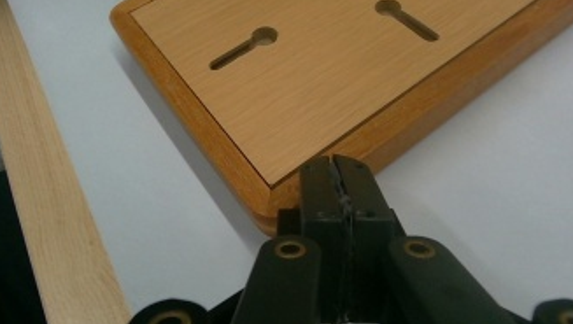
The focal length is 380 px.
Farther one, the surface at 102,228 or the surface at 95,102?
the surface at 95,102
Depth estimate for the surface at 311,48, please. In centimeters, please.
13.7 cm
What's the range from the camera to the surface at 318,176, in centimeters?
9.0 cm
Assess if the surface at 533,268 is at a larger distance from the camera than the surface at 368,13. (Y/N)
N
